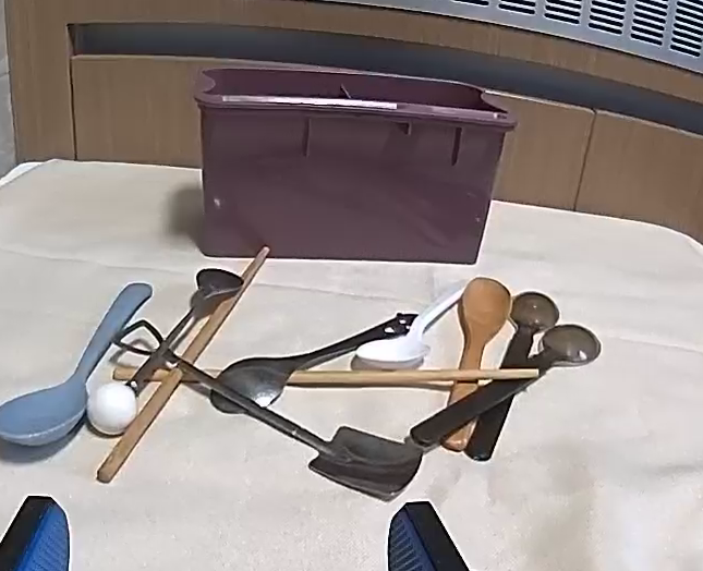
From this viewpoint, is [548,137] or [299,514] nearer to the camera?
[299,514]

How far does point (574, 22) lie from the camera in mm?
492

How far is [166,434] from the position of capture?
0.272m

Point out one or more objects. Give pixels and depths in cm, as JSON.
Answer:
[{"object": "blue spoon", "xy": [41, 418], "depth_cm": 25.0}, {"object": "white spoon", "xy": [402, 343], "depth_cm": 34.6}, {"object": "purple bin", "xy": [349, 172], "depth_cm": 40.1}, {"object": "white ball", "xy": [112, 409], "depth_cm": 26.3}, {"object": "wooden spoon", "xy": [479, 338], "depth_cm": 36.5}, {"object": "small black shovel", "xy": [363, 461], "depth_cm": 27.2}]

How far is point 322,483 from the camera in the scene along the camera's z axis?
10.28 inches

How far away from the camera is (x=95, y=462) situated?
0.251 m

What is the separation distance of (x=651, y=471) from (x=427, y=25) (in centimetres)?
36.8

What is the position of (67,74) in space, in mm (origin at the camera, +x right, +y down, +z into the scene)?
(-240, -189, 528)

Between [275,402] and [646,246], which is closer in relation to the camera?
[275,402]

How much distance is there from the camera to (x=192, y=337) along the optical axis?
0.338 m

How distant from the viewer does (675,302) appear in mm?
448

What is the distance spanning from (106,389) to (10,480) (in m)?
0.057

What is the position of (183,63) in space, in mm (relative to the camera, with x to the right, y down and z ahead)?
(-133, -186, 524)

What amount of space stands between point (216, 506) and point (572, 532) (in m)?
0.145

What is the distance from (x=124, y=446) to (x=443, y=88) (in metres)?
0.330

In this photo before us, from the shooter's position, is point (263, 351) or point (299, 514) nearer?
point (299, 514)

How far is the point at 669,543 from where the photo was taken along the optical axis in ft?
0.827

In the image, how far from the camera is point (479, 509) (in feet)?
0.850
